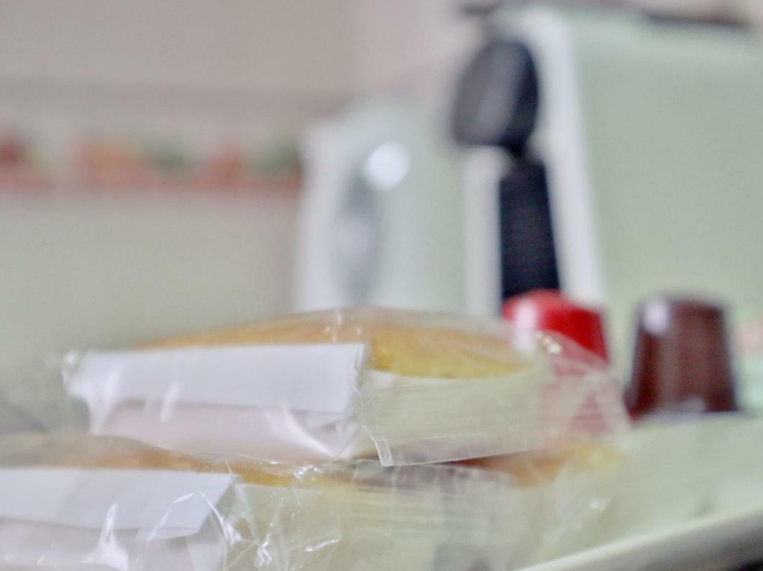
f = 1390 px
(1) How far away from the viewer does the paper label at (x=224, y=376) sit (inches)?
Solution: 11.8 inches
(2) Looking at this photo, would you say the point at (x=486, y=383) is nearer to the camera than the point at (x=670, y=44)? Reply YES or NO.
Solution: YES
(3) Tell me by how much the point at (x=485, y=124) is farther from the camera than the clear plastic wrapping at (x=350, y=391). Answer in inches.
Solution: 8.1 inches
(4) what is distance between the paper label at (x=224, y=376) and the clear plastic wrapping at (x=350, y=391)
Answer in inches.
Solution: 1.3 inches
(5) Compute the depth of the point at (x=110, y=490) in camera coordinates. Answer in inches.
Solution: 11.4 inches
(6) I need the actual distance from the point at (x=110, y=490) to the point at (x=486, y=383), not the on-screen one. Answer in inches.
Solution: 3.2 inches
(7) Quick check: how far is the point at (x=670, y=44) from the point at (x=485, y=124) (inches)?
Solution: 2.9 inches
